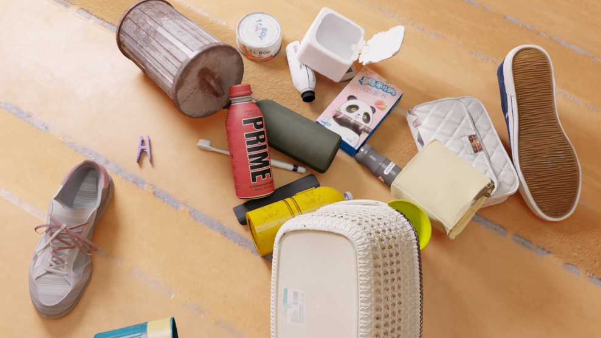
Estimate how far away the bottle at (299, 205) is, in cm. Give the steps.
Opposite edges: (250, 235), (352, 196)
Real span across the line of sight ≈ 16.8 cm
Span in pixels = √((352 - 250)² + (235 - 196)²) = 109 px
Focal length ≈ 560 px
Depth = focal length × real span / span in pixels = 560 × 16.8 / 109 = 86.3 cm
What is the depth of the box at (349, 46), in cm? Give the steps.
Opposite edges: (306, 32), (396, 53)
Real span across the line of sight ≈ 16.3 cm
Span in pixels = √((396 - 306)² + (53 - 32)²) = 92 px
Depth = focal length × real span / span in pixels = 560 × 16.3 / 92 = 99.2 cm
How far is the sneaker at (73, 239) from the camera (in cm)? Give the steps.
Opposite edges: (88, 160), (48, 318)
Real span across the line of sight ≈ 23.7 cm
Span in pixels = √((88 - 48)² + (318 - 160)²) = 163 px
Depth = focal length × real span / span in pixels = 560 × 23.7 / 163 = 81.4 cm
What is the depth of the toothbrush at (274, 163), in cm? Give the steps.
Opposite edges: (197, 142), (306, 170)
Real span across the line of sight ≈ 18.7 cm
Span in pixels = √((306 - 197)² + (170 - 142)²) = 113 px
Depth = focal length × real span / span in pixels = 560 × 18.7 / 113 = 92.7 cm
